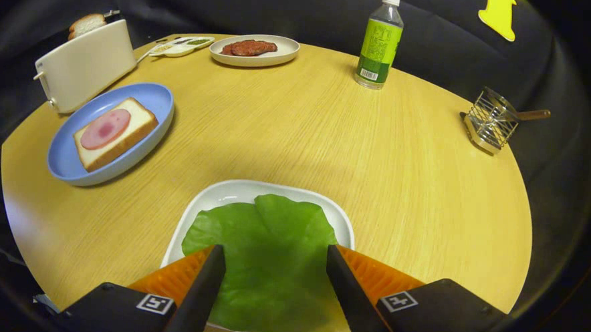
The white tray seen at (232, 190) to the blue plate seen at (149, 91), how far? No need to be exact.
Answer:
23cm
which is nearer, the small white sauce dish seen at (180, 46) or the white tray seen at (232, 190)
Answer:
The white tray
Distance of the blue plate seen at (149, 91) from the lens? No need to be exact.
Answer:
26cm
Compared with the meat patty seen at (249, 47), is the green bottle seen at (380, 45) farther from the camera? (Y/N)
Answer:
N
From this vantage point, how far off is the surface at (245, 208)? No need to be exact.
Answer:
17cm
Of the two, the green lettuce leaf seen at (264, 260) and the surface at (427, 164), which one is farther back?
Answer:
The surface at (427, 164)
